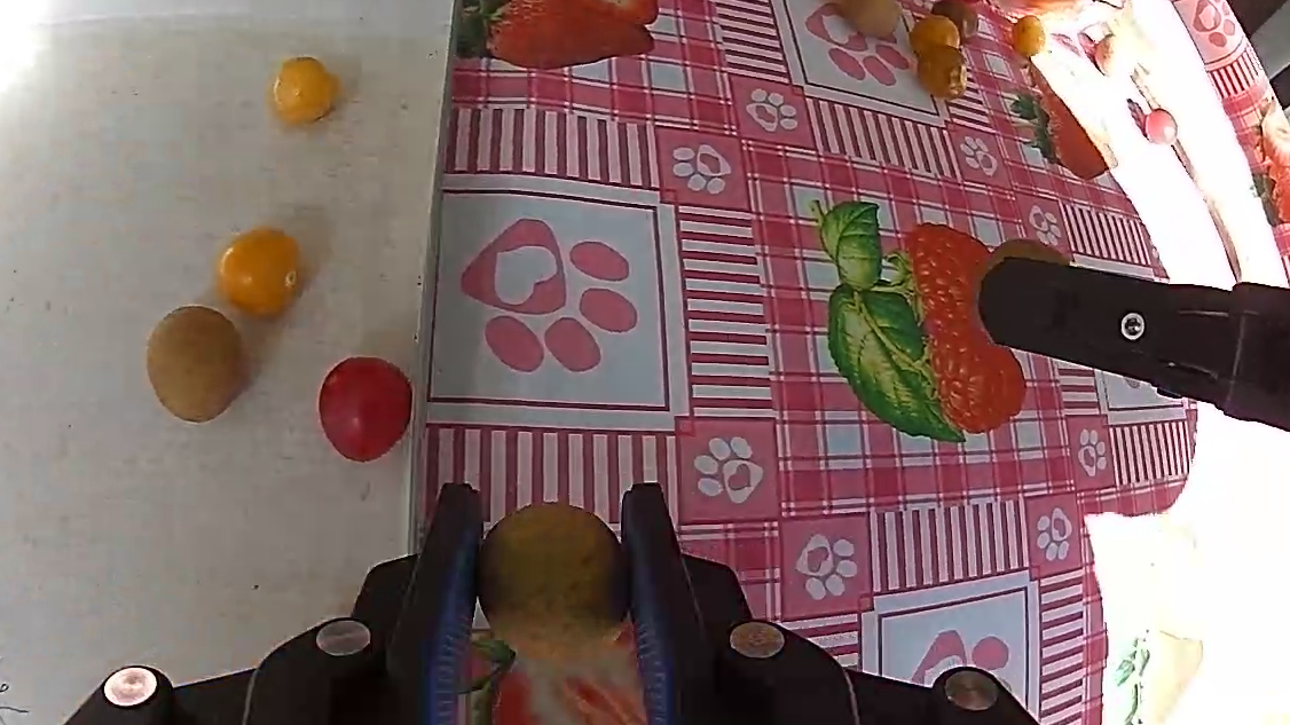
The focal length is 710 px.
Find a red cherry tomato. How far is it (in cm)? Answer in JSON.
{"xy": [363, 401], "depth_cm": 15.3}
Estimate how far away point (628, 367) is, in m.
0.187
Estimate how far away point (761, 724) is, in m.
0.072
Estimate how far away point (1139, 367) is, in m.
0.102
